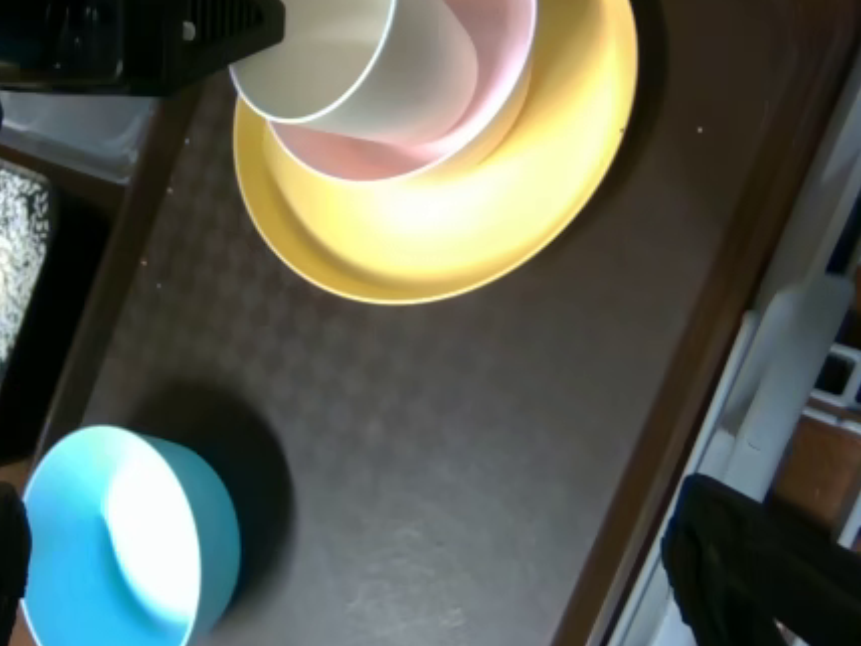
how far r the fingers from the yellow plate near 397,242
My estimate: 21.3 cm.
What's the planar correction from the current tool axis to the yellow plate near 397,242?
You'd move 2.6 cm to the right and 2.9 cm down.
